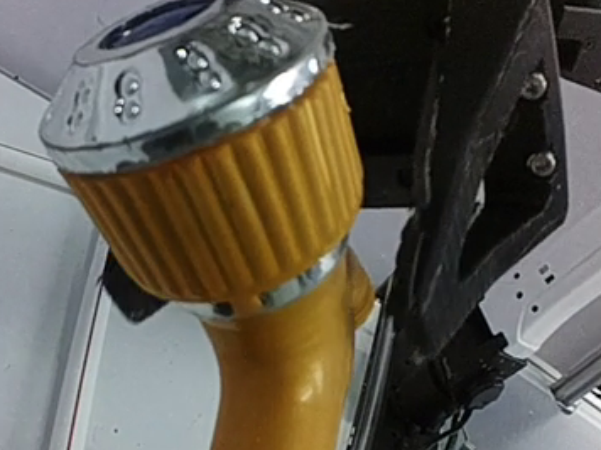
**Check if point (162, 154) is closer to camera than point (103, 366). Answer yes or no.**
Yes.

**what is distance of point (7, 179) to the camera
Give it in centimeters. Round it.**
54

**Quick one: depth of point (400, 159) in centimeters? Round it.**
17

